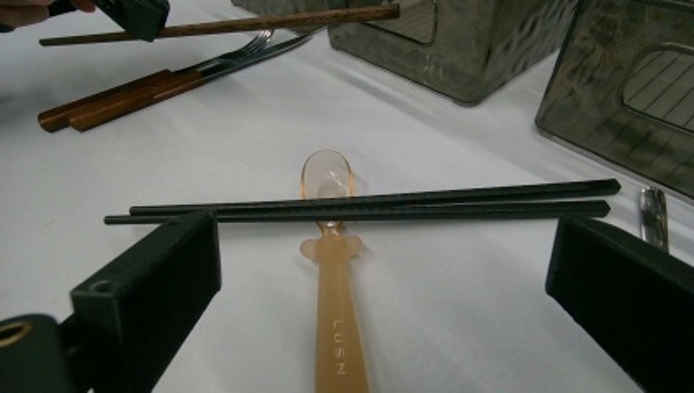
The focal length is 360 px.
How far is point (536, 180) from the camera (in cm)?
18.3
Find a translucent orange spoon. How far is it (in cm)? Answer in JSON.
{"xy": [326, 174], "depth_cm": 20.0}
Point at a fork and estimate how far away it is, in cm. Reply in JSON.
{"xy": [87, 112], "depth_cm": 25.3}
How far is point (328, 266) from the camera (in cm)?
15.1
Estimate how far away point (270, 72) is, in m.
0.287
